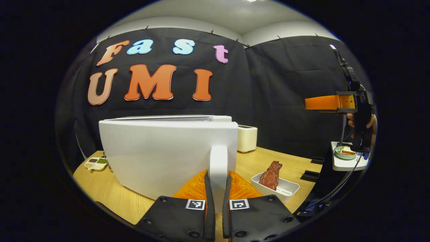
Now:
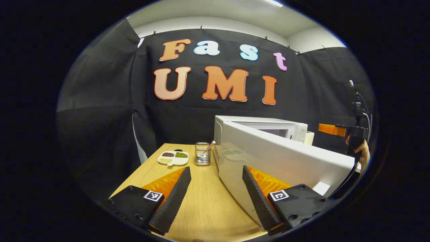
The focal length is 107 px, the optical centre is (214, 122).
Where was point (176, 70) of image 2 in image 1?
[106, 72]
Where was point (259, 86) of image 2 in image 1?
[190, 81]
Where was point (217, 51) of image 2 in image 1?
[149, 49]
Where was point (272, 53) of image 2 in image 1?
[213, 45]
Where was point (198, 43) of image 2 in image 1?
[135, 43]
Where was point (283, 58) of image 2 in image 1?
[225, 51]
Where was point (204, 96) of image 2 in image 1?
[126, 97]
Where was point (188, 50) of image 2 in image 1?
[122, 52]
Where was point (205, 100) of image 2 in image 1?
[128, 101]
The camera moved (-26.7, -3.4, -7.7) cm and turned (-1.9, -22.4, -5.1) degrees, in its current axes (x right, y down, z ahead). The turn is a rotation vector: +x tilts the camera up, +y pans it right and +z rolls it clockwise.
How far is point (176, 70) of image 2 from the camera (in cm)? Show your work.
Same point in image 1: (106, 72)
Lens distortion: too large to triangulate
Depth by eye ≈ 75.7 cm
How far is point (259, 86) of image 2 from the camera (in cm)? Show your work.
Same point in image 1: (190, 81)
Lens distortion: too large to triangulate
Depth by eye ≈ 86.7 cm
